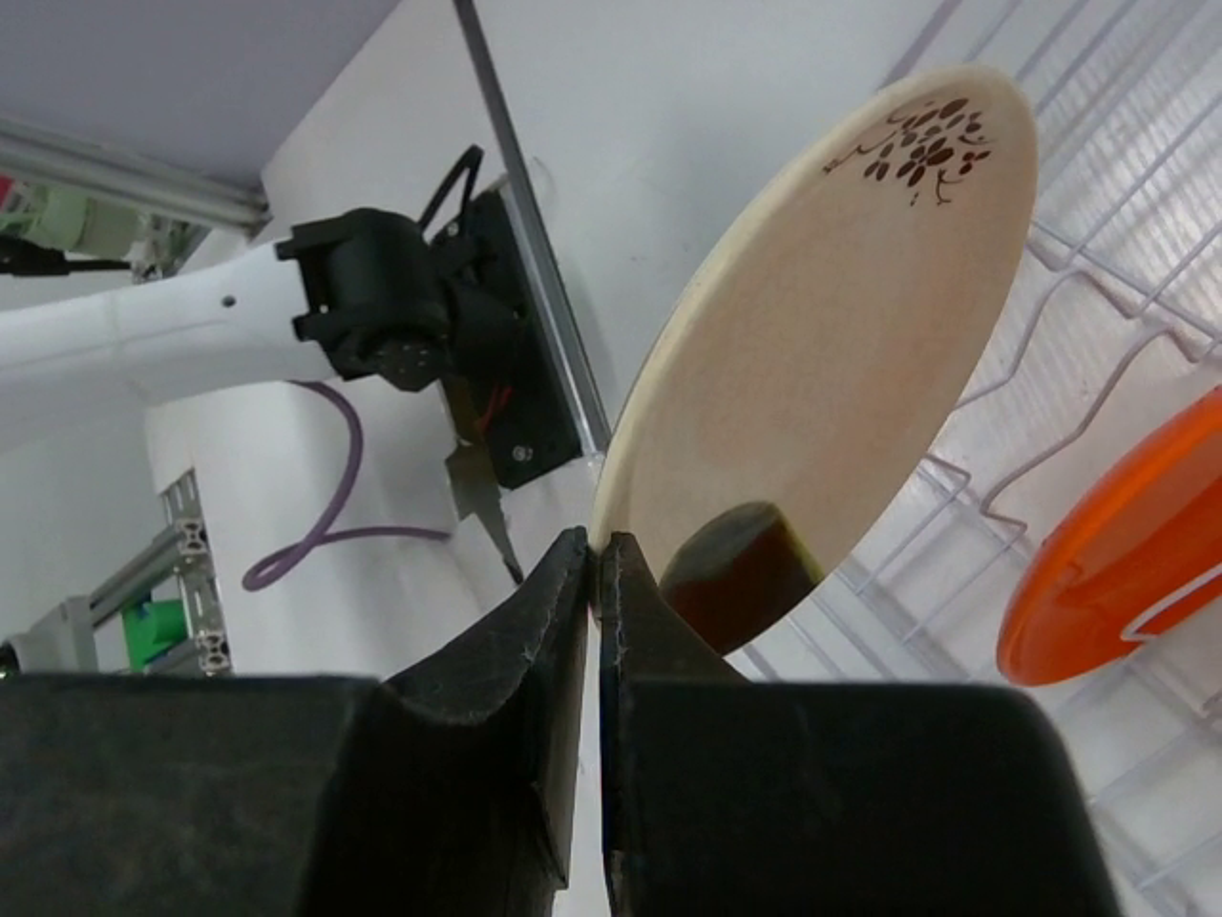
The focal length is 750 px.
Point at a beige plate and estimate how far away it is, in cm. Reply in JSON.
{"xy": [816, 352], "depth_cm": 18.0}
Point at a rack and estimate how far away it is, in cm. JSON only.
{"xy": [1110, 329], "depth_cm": 30.5}
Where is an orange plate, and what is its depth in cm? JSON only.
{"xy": [1131, 562], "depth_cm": 28.3}
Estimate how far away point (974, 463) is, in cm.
33.6
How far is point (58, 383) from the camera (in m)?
0.357
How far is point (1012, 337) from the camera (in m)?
0.327
